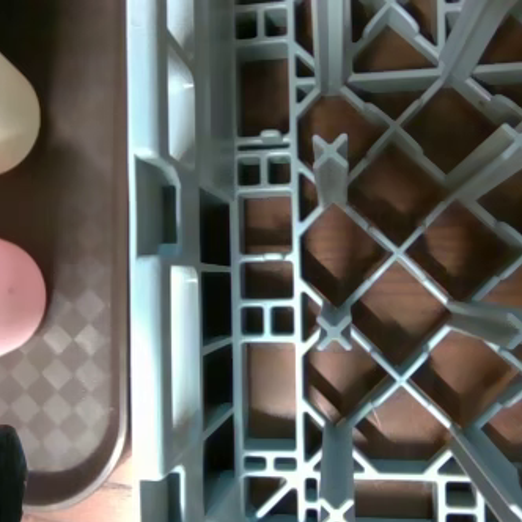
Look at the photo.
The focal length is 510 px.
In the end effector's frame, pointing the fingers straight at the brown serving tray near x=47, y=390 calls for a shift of 11 cm to the left and 9 cm down.
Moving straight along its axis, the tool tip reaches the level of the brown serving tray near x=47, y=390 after 14 cm.
